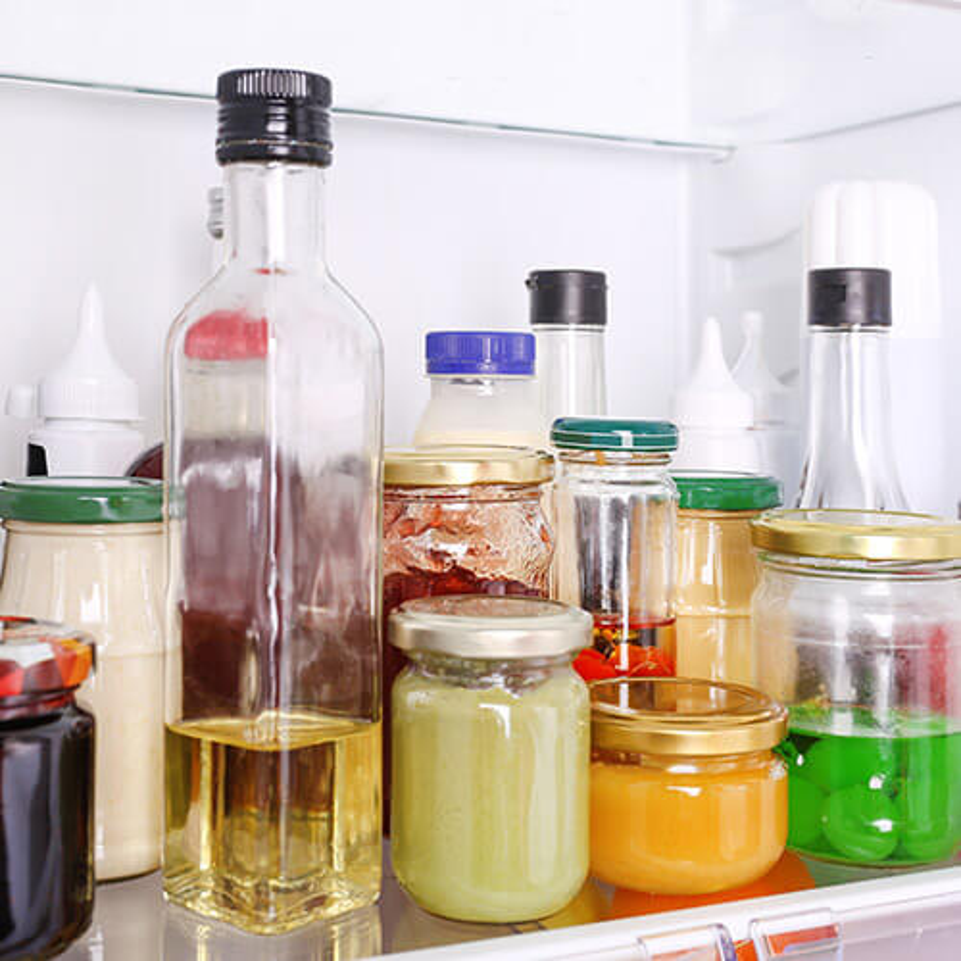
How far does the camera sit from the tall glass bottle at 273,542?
23.5 in.
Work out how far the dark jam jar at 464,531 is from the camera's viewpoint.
26.1 in.
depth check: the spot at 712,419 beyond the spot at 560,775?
Yes.
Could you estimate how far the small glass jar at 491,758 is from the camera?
23.2 in.
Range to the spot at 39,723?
22.1 in.
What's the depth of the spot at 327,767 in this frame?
23.5 in.
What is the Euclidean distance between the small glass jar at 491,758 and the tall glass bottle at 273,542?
3.6 in.
